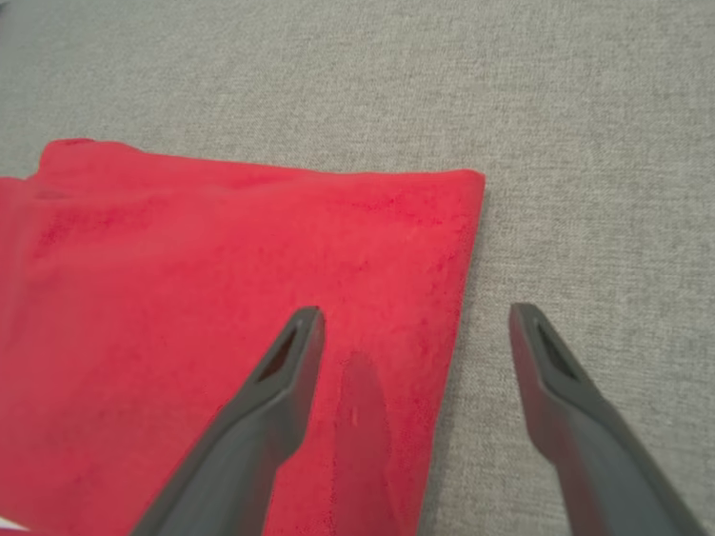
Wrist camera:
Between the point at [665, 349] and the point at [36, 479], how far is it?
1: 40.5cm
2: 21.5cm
2
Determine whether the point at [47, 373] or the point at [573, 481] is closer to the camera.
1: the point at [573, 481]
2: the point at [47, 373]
1
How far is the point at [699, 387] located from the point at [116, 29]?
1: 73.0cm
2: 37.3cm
2
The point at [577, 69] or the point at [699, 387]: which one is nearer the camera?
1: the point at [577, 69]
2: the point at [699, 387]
2
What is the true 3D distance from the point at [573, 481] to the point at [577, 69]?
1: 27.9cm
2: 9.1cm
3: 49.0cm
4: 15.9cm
4
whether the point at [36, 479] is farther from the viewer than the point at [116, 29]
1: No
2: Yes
1
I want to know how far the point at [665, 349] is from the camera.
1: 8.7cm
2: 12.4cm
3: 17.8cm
2
